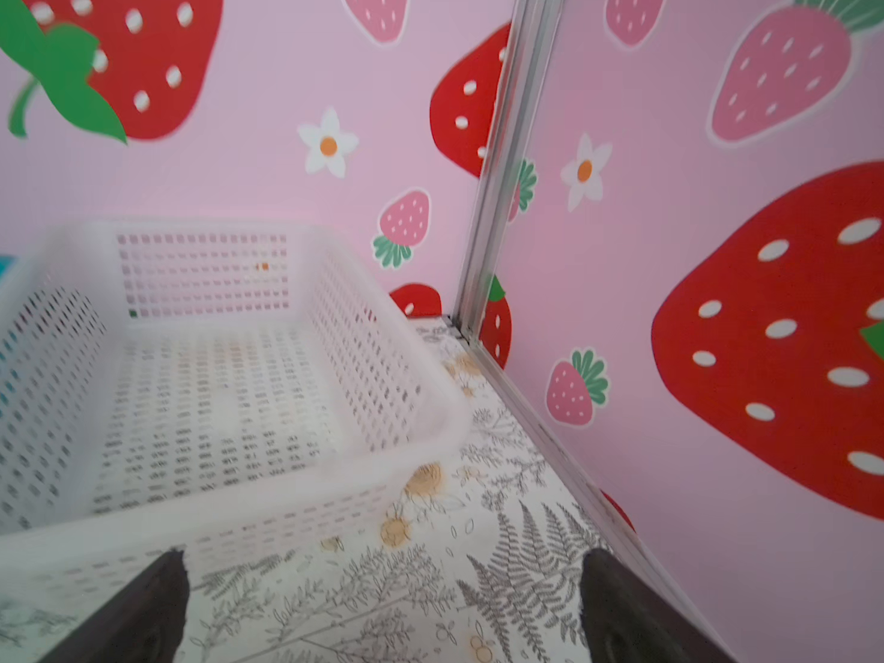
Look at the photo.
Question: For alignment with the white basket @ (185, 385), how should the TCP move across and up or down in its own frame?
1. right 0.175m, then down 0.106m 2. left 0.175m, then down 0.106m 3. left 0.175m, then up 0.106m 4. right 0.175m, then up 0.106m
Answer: 2

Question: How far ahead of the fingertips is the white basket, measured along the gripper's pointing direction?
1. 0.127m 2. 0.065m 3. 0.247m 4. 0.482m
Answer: 3

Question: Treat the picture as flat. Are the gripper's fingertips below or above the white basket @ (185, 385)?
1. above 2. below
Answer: 2

